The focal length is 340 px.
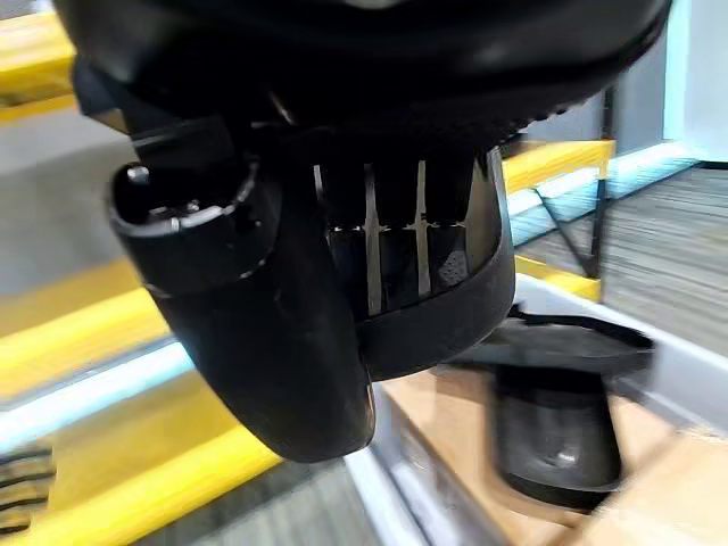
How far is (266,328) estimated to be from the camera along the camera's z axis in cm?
6.6

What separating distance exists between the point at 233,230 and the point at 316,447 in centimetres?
5.8

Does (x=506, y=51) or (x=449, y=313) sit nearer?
(x=506, y=51)

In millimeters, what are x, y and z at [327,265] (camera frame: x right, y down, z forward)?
(-8, -4, 72)

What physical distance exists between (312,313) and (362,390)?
1.16 inches

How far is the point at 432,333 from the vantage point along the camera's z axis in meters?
0.093

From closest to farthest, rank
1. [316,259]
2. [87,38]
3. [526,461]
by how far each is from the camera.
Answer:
[87,38], [316,259], [526,461]

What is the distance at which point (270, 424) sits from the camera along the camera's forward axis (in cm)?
7.9

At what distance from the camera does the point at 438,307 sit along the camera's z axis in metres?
0.090

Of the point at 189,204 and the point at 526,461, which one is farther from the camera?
the point at 526,461

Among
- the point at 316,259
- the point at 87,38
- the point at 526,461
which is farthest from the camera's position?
the point at 526,461

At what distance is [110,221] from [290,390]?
4.5 cm

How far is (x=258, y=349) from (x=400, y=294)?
4.2 cm

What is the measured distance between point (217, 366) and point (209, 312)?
1.4 cm

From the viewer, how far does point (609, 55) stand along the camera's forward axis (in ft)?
0.162

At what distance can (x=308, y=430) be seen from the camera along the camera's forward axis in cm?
8.1

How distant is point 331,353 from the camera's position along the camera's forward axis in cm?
7.5

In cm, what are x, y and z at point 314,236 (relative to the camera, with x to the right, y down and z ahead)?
(-1.0, -1.0, 6.8)

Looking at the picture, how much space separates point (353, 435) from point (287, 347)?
0.034 metres

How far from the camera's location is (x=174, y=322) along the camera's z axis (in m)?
0.066

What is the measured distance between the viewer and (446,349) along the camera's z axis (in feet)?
0.310

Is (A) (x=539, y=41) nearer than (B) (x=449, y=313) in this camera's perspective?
Yes

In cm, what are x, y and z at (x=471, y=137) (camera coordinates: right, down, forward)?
(2.0, -2.7, 6.3)
